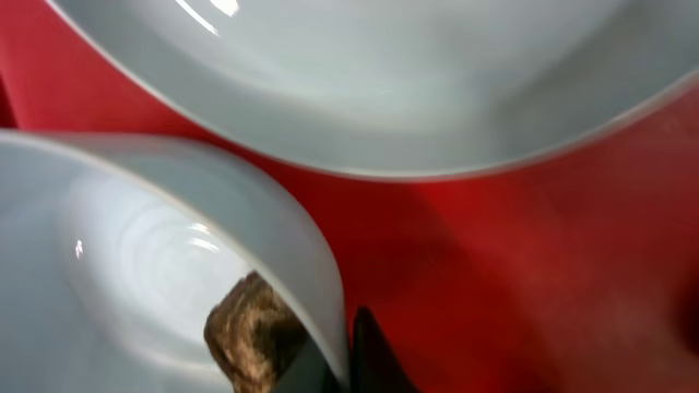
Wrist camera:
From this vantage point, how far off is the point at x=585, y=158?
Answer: 102 millimetres
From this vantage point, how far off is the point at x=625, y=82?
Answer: 79 millimetres
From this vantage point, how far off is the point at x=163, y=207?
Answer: 105 millimetres
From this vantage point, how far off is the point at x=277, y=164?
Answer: 105 millimetres
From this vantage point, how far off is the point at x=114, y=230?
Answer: 109 millimetres
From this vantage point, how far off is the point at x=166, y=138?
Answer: 101 millimetres
